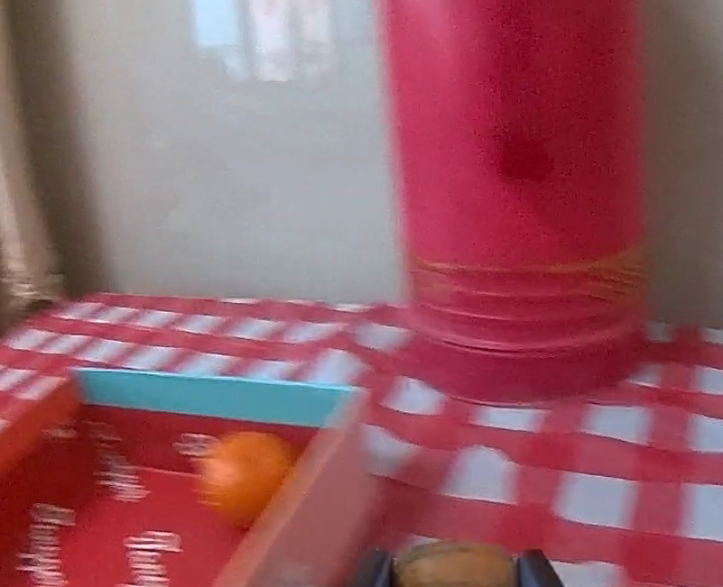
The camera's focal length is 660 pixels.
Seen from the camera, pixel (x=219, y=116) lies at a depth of 56 centimeters.
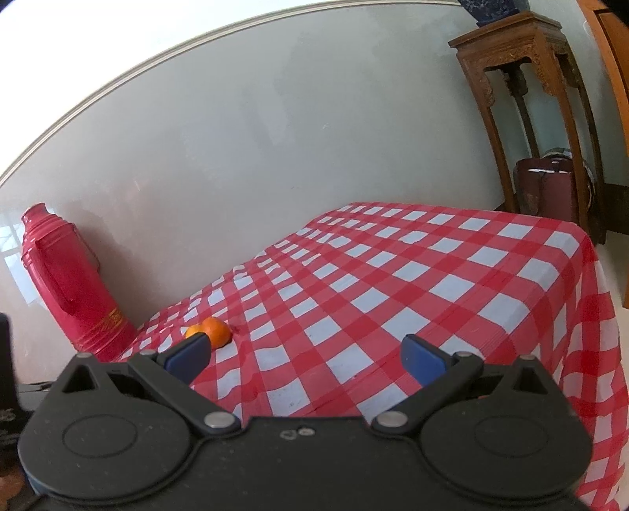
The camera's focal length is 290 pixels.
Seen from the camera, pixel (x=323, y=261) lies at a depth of 43 centimeters.
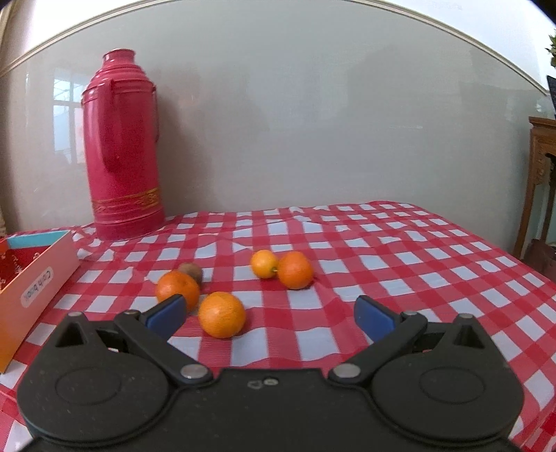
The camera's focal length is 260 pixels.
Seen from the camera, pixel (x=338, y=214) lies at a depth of 49 centimeters.
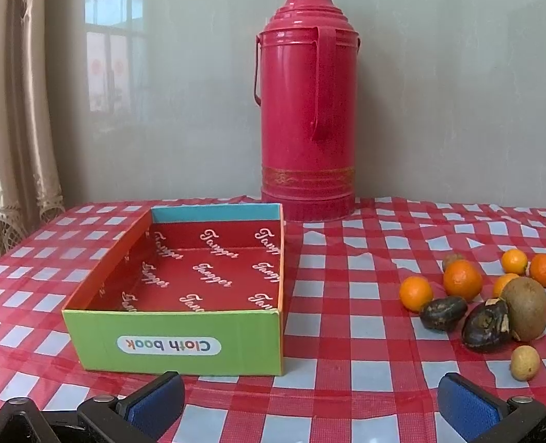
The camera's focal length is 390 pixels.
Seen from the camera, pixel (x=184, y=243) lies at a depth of 47 centimeters.
